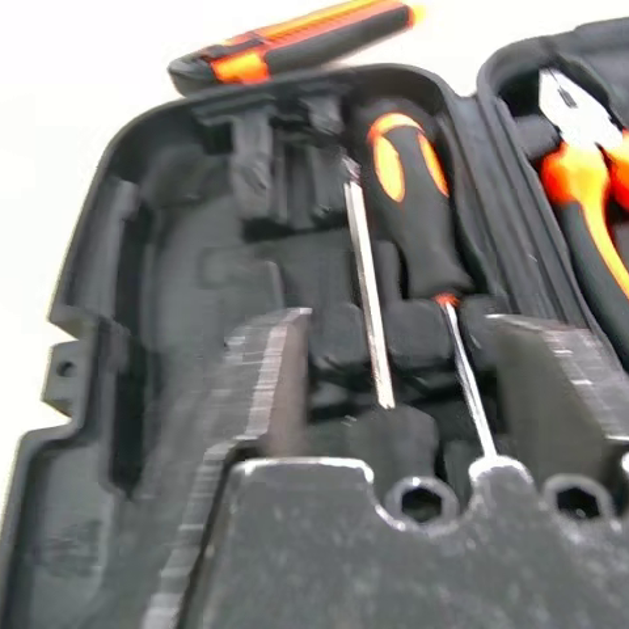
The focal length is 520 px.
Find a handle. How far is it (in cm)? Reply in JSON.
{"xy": [404, 182], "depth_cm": 17.7}
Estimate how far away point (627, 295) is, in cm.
14.2
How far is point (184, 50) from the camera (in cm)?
29.3
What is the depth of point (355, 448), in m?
0.128
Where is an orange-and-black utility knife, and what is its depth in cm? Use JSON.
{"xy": [316, 38], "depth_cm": 26.0}
